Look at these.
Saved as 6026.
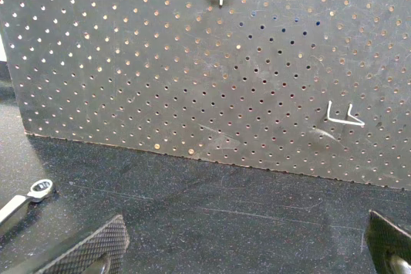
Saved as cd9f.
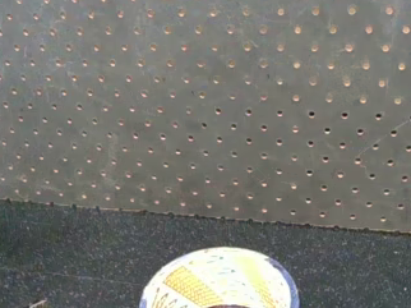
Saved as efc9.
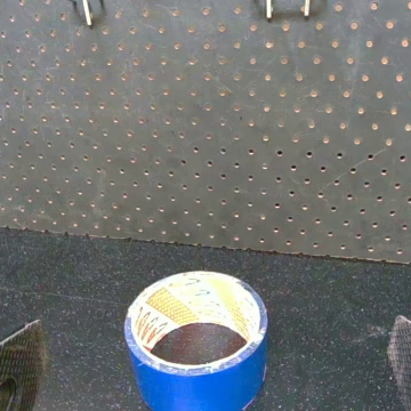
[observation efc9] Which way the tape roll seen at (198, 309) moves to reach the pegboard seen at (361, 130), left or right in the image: right.
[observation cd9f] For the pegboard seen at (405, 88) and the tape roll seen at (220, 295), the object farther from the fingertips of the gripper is the pegboard.
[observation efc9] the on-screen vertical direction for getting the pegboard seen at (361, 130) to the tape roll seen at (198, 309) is down
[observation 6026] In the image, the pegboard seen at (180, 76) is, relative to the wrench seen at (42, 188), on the right.
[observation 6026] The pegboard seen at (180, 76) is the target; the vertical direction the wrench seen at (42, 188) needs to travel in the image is up.
